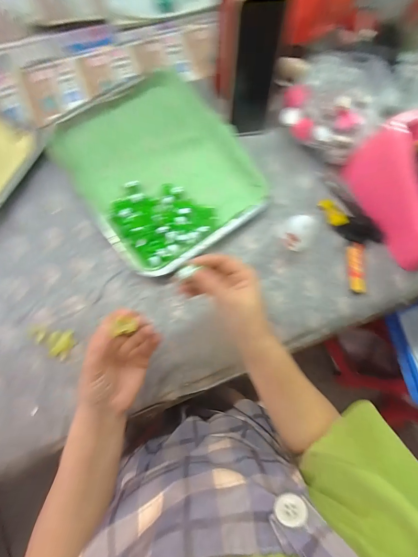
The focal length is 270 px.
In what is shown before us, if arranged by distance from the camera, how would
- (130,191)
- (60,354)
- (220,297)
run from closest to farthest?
(220,297), (60,354), (130,191)

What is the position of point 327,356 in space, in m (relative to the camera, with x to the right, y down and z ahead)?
(0.438, 0.287, 0.981)

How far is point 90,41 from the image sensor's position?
458 mm

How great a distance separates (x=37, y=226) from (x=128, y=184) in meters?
0.145

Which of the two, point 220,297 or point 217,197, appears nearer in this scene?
point 220,297

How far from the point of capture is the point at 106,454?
0.294 meters

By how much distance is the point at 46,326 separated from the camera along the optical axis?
0.370 metres

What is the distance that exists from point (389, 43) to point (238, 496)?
694 mm

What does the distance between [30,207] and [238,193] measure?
313mm

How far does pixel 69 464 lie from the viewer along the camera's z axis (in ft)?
0.939

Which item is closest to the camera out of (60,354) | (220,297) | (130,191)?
(220,297)

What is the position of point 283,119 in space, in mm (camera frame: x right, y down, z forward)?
(117, -249, 417)

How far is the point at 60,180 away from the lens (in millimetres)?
396

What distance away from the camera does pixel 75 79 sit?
447 mm

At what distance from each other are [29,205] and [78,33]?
0.324 m

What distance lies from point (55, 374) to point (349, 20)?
73.2 centimetres

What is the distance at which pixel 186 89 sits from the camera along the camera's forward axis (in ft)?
1.445

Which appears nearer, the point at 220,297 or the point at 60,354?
the point at 220,297

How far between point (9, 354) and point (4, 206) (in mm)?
211

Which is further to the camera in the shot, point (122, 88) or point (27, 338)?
point (122, 88)

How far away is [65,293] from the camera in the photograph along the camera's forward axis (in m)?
0.383

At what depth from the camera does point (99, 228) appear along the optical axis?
39.4cm

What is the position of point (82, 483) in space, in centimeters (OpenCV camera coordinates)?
(-13.5, 21.9, 28.5)
